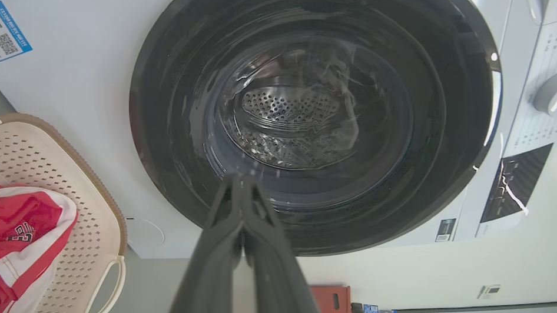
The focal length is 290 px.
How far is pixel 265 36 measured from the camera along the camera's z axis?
13.87 inches

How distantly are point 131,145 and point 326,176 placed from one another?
34.5cm

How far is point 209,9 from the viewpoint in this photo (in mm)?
306

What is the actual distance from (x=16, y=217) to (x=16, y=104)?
0.20m

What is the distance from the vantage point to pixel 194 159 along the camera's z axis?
0.47m

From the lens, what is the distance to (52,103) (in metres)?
0.42

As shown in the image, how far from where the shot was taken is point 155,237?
2.119 feet

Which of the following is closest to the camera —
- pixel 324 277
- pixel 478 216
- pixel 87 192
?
pixel 87 192

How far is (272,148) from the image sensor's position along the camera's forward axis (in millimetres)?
513

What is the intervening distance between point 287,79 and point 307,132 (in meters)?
0.10

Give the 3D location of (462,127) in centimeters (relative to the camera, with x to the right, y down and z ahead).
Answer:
(23.2, -3.8, 38.7)

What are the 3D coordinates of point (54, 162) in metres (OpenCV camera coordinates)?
(-0.347, 0.011, 0.407)

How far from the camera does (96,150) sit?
18.80 inches

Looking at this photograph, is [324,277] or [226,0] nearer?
[226,0]

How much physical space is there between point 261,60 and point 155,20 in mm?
146

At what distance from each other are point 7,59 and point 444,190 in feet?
2.20

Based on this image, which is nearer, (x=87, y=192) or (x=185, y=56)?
(x=185, y=56)

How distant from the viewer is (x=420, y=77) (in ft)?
1.20

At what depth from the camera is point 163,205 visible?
567 millimetres

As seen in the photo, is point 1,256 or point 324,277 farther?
point 324,277

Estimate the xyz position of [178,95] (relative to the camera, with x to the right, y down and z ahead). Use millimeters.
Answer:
(-140, -85, 385)

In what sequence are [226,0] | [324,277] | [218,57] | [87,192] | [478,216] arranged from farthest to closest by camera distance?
[324,277] → [478,216] → [87,192] → [218,57] → [226,0]

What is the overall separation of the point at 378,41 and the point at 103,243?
53.8 centimetres
